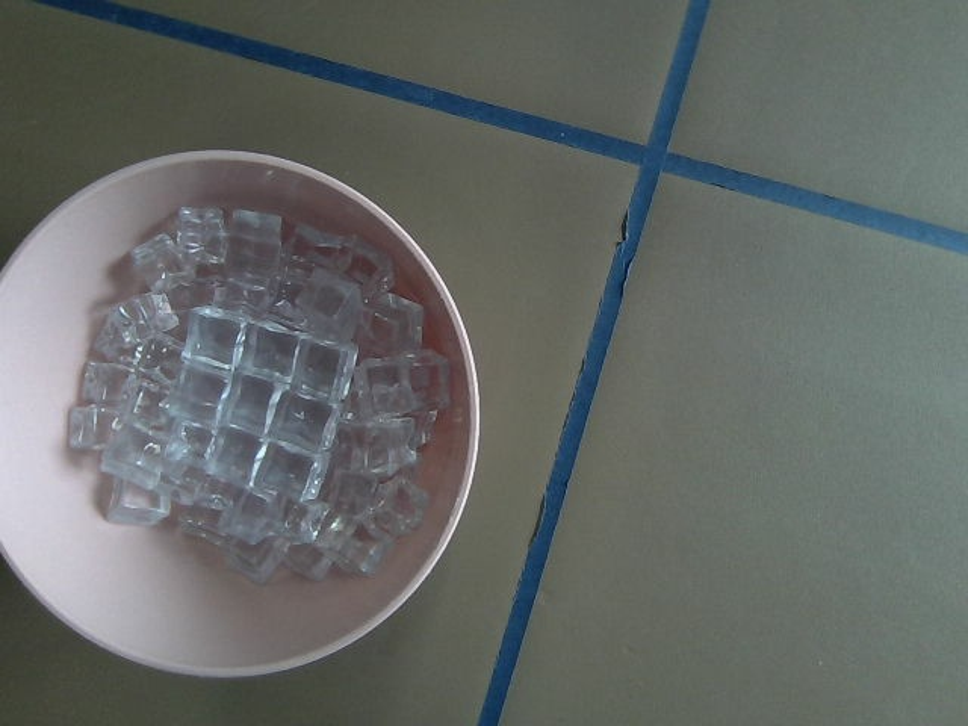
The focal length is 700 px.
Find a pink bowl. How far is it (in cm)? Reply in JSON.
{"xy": [156, 598], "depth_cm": 30.5}
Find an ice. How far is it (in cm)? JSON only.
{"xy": [136, 505], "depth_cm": 31.9}
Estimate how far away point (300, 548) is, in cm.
31.9
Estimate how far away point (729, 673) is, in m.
0.355
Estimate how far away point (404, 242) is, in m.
0.262
